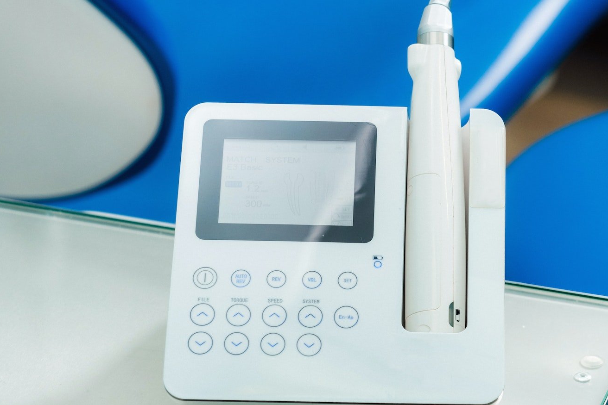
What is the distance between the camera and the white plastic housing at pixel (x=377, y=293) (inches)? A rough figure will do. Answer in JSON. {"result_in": 25}
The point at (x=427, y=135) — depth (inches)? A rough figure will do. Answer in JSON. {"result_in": 25}
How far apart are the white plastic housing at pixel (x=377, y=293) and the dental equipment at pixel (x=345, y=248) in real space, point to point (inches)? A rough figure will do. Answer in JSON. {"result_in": 1}
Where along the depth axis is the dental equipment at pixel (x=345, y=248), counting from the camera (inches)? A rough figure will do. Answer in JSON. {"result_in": 25}
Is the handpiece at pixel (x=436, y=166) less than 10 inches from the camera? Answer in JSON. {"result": false}
